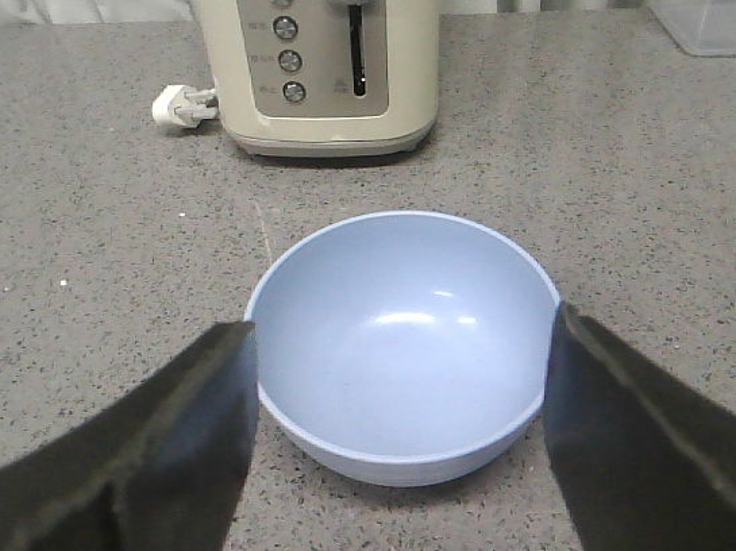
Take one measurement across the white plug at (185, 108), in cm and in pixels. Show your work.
Actual size ≈ 3.0 cm
Opposite edges: (185, 85), (185, 127)
Size in the image = 127 - 85 = 42 px
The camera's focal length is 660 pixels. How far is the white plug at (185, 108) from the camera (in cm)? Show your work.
Depth = focal length · actual size / size in the image = 660 · 3.0 / 42 = 47.1 cm
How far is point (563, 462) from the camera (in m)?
0.106
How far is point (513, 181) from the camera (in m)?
0.436
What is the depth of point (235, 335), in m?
0.104
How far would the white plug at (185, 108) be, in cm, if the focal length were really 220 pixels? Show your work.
Depth = focal length · actual size / size in the image = 220 · 3.0 / 42 = 15.7 cm
